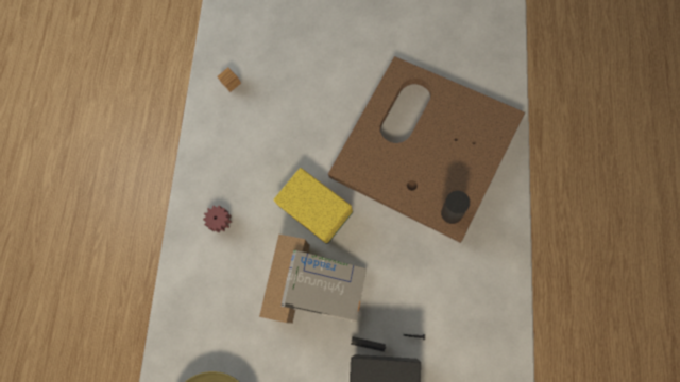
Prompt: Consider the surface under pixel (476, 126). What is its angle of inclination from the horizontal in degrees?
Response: 0°

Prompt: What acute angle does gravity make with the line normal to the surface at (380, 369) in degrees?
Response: 0°

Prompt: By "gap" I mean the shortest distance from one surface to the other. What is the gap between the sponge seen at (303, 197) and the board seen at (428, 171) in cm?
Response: 1.7 cm

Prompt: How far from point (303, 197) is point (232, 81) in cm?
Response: 21.6 cm

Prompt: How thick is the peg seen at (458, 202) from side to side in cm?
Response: 2.9 cm

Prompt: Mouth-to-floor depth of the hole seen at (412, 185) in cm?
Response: 1.1 cm

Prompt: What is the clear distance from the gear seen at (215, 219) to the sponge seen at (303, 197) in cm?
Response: 6.8 cm

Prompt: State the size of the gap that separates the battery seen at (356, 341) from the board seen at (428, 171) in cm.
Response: 16.2 cm

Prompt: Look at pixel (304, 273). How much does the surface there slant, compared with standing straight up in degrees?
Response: 60°

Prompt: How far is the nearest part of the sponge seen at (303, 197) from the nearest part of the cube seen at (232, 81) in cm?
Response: 17.6 cm

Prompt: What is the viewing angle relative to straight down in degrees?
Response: 16°

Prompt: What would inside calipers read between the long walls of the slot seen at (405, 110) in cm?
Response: 4.6 cm

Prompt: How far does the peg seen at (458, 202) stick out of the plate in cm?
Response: 6.0 cm

